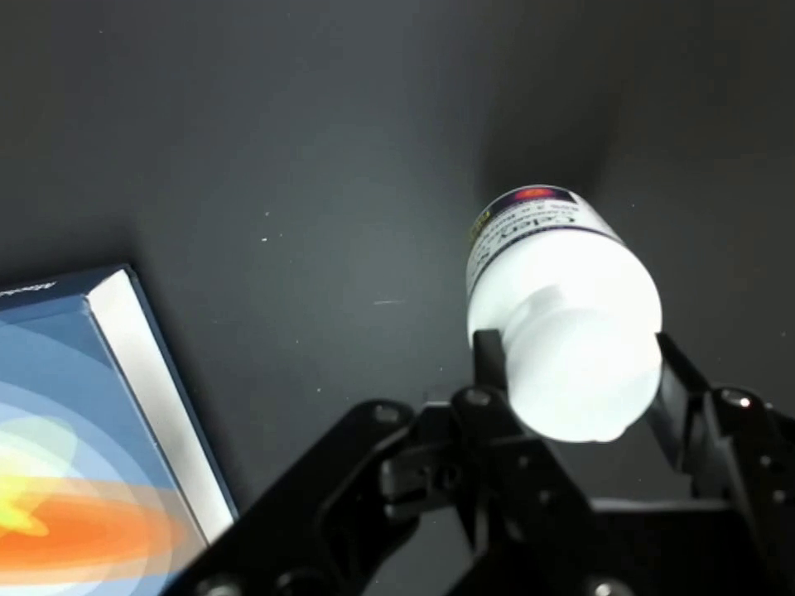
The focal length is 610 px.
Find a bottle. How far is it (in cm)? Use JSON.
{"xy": [559, 284], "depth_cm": 16.7}
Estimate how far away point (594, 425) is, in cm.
16.0
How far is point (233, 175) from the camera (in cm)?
27.7
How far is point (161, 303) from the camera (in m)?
0.302
